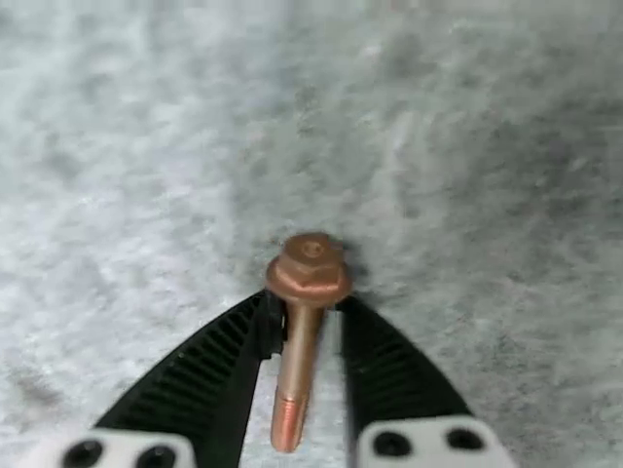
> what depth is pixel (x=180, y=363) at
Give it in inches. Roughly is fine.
Pixel (x=180, y=363) has a depth from the camera of 4 inches.
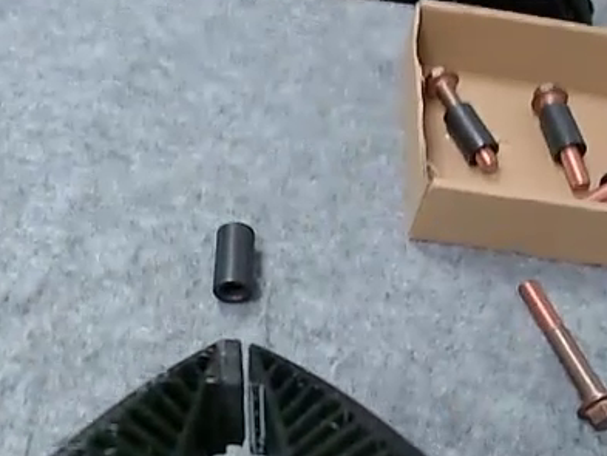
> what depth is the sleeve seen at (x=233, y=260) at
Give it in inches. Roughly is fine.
The sleeve seen at (x=233, y=260) has a depth from the camera of 12 inches.
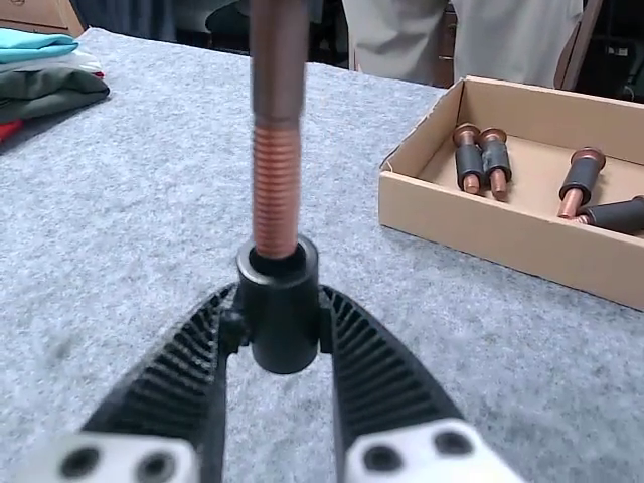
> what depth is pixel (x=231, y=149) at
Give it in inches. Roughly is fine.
Pixel (x=231, y=149) has a depth from the camera of 15 inches.
